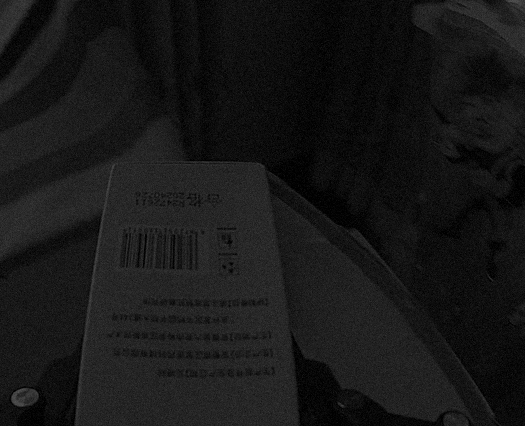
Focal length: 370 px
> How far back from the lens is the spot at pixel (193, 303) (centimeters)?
9.4 centimetres
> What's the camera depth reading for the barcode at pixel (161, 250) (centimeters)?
10.2 centimetres
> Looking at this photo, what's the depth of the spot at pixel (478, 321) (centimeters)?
48.7 centimetres
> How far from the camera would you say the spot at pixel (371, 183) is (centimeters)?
94.8 centimetres
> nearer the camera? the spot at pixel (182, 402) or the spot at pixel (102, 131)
the spot at pixel (182, 402)
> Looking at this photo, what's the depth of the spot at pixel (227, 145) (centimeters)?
87.9 centimetres
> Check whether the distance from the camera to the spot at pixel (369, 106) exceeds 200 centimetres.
no
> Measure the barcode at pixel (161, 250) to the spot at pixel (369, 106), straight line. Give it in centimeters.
81.8 centimetres
